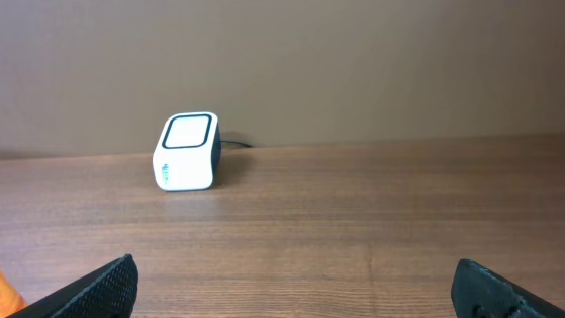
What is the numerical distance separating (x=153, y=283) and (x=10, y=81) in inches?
20.88

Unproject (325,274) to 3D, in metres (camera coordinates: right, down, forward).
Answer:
(0.045, 0.120, 0.340)

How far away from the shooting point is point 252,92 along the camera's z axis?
607mm

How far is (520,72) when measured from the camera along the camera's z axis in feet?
1.852

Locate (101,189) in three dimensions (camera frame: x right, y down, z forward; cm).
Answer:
(-29.5, 5.0, 54.6)

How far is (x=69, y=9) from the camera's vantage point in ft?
1.830

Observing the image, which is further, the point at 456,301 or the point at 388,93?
the point at 388,93

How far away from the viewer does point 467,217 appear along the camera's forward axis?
0.405 metres

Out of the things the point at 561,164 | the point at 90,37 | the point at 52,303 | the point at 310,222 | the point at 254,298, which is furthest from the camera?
the point at 90,37

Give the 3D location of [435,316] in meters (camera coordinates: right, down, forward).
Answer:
(0.136, 0.140, 0.286)

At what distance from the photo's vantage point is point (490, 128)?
2.014 feet

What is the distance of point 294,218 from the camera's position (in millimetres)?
434

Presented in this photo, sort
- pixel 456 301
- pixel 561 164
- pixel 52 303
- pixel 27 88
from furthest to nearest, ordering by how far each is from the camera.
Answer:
pixel 27 88, pixel 561 164, pixel 456 301, pixel 52 303

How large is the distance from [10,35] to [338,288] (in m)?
0.680

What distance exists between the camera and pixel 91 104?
2.078 ft

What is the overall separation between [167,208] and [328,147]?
1.008 ft

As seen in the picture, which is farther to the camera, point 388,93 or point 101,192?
point 388,93

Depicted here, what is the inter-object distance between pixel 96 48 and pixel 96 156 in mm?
213

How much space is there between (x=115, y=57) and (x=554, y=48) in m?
0.771

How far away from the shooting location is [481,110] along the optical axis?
59.9 cm

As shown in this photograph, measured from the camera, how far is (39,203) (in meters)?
0.521

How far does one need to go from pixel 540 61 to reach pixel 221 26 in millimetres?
561
